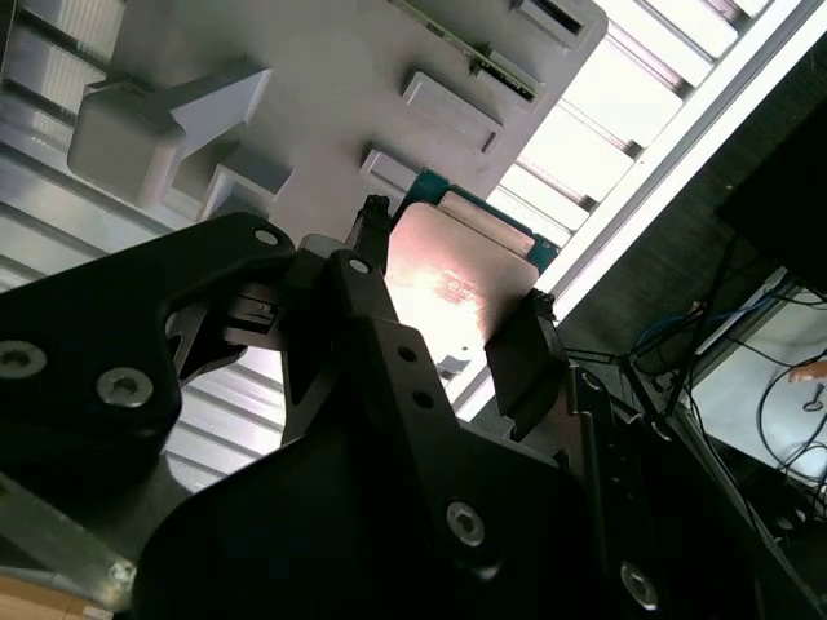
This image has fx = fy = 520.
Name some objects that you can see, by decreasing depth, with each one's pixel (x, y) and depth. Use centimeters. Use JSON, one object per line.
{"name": "black monitor", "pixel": [781, 207], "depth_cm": 105.5}
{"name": "thin green circuit board", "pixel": [478, 60], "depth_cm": 26.1}
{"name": "thin green circuit board", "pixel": [428, 186], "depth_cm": 13.3}

